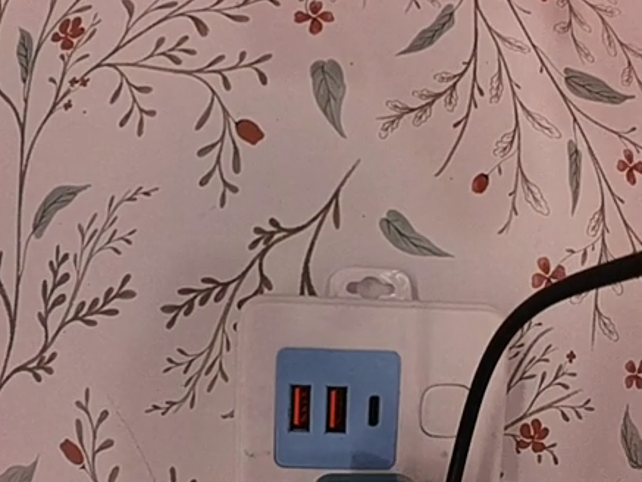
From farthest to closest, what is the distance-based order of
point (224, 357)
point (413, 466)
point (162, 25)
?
point (162, 25) > point (224, 357) > point (413, 466)

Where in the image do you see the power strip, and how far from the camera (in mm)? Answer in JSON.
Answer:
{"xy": [322, 334], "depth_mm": 135}

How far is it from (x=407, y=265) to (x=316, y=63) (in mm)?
82

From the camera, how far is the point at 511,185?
17.3 centimetres

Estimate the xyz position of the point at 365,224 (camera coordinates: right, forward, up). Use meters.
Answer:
(0.015, 0.170, 0.006)

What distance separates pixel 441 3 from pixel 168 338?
16.6 cm

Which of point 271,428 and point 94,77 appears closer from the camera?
point 271,428

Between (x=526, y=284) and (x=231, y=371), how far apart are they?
0.107 meters

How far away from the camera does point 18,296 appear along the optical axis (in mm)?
165

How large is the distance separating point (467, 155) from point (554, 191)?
36mm

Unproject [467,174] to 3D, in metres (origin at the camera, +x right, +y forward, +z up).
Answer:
(0.052, 0.174, 0.024)

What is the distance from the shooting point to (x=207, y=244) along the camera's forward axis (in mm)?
169

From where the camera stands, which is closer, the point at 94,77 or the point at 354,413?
the point at 354,413

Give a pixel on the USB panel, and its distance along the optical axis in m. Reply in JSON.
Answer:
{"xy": [337, 406], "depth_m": 0.131}

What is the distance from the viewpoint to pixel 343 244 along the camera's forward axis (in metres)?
0.169

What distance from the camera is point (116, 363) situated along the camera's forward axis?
16.1cm

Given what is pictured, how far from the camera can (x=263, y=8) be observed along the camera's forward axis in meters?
0.185

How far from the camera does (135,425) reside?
6.21 inches

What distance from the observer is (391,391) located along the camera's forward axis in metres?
0.132
